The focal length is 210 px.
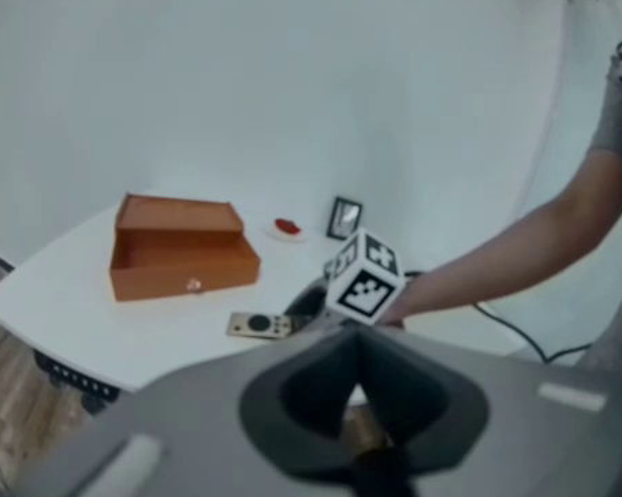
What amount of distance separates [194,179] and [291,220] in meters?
0.368

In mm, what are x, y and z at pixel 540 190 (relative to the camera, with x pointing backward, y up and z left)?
(-443, 194, -818)

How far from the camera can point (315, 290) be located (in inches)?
12.62

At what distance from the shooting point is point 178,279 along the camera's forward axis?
0.306m

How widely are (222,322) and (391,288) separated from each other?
0.832 feet

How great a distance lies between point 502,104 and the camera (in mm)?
528

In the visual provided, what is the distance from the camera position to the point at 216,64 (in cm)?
49.3

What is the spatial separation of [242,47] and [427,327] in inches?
37.50

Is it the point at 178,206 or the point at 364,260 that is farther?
the point at 178,206

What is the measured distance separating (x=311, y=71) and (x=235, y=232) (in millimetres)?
550

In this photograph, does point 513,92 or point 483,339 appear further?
point 513,92

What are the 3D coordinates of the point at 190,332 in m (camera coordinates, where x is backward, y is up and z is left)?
(-0.275, -0.119, 0.172)

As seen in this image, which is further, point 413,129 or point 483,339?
point 413,129

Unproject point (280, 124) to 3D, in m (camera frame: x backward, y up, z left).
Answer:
(-0.604, 0.394, 0.110)

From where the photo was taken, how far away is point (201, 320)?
0.985 feet

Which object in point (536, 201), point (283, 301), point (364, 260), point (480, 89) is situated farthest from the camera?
point (480, 89)

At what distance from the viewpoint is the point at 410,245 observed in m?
0.849

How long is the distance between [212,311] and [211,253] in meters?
0.156

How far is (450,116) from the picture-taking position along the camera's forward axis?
0.584 metres

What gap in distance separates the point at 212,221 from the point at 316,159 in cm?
40.7

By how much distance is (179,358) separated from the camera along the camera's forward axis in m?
0.237

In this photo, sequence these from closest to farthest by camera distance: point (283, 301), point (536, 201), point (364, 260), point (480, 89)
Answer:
point (364, 260), point (283, 301), point (536, 201), point (480, 89)

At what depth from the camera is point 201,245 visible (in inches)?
16.76
